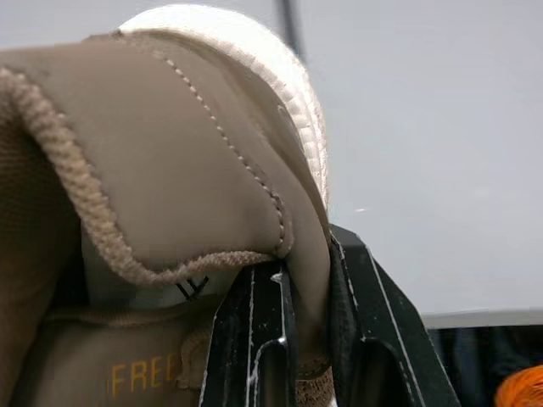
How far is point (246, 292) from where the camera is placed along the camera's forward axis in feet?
0.215

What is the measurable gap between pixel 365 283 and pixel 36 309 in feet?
0.271

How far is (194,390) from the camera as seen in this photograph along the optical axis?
3.38 inches

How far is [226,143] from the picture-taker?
0.066 metres

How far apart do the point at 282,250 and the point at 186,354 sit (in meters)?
0.041

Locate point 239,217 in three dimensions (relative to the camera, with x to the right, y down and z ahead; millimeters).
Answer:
(-6, 2, 66)

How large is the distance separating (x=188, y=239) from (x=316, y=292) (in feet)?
0.100

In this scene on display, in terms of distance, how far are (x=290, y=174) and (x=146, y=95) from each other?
3.4cm

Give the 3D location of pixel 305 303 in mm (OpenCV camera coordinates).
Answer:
(7, 22, 74)

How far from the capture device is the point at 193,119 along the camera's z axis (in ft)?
0.211

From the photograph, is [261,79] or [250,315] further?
[261,79]

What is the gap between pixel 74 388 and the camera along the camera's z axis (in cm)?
8.3

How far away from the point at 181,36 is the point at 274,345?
84mm

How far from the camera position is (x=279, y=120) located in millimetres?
89

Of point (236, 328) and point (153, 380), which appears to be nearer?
point (236, 328)

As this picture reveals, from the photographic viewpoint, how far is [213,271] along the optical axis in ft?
0.229

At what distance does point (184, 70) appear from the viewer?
0.069 meters

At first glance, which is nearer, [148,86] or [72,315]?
[148,86]

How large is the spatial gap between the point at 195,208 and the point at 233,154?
0.013m

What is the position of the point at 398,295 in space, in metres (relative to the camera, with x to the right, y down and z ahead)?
(0.026, 0.018, 0.067)

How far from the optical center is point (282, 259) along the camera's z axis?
0.072 m
